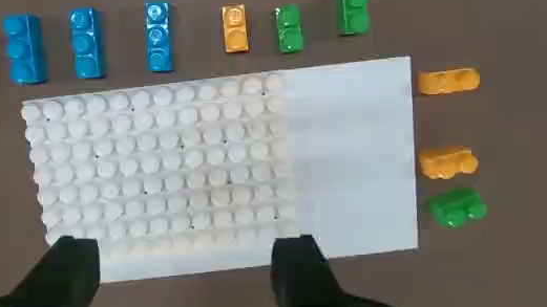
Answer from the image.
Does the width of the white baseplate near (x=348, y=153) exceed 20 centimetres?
yes

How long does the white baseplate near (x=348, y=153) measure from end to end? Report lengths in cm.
about 56.4 centimetres

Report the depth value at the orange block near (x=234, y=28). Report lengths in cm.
about 54.7 centimetres

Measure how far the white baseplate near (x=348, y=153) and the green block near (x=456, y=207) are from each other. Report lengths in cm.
about 17.4 centimetres

